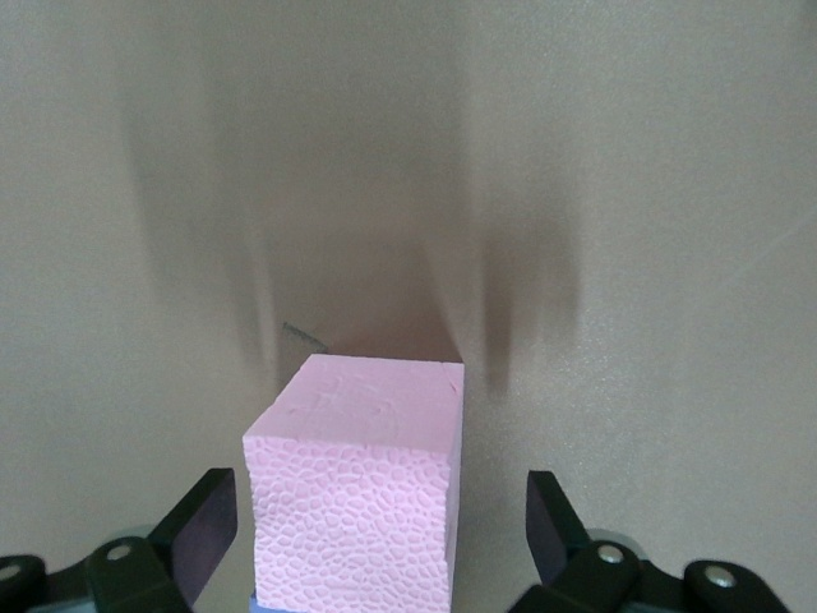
Q1. the depth at the pink block at pixel (352, 454)?
A1. 129 millimetres, roughly.

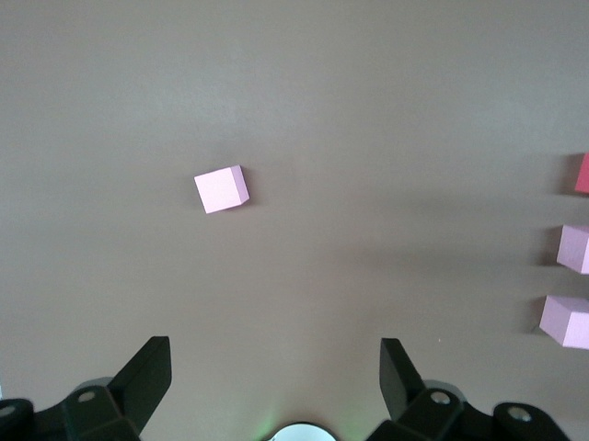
Q2. the depth at the pink block at pixel (222, 187)?
A2. 554 millimetres, roughly.

